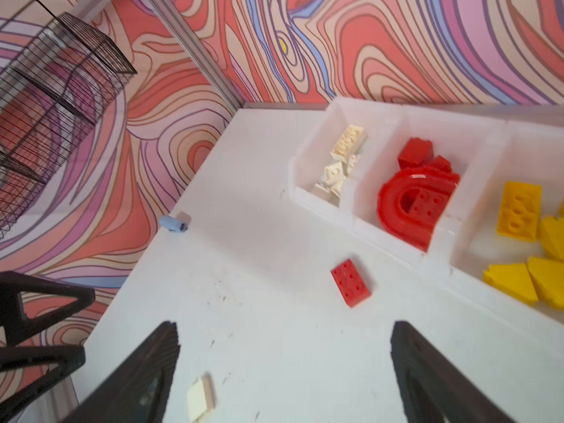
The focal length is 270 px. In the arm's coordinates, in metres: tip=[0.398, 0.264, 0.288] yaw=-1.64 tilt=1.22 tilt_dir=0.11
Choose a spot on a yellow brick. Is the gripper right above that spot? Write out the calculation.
Yellow brick: at (521, 196)
Going straight down, the gripper lands at: (402, 400)
Error right in the picture ~ 0.180 m
Error up in the picture ~ 0.165 m
Picture right, in the arm's axes = (cos(yaw), sin(yaw)) = (cos(-1.64), sin(-1.64)) = (-0.069, -0.998)
Picture up, in the arm's axes = (-sin(yaw), cos(yaw)) = (0.998, -0.069)
Move = error right * picture right + error up * picture up = 0.180 * (-0.069, -0.998) + 0.165 * (0.998, -0.069) = (0.152, -0.191) m
New position = tip + move = (0.398, 0.264) + (0.152, -0.191) = (0.550, 0.073) m
Length of the move = sqrt(0.152**2 + (-0.191)**2) = 0.244 m
Lined up (within 0.02 m)? 0.244 >= 0.02, so no
